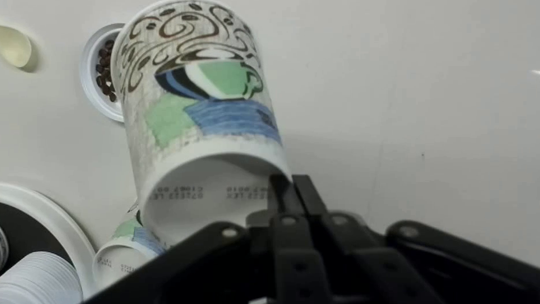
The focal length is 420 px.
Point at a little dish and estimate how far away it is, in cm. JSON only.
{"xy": [90, 68], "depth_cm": 41.7}
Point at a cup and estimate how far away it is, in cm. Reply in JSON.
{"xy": [196, 73], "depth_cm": 17.7}
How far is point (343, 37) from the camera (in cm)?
36.4
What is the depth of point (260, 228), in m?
0.13
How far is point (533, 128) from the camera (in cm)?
34.9
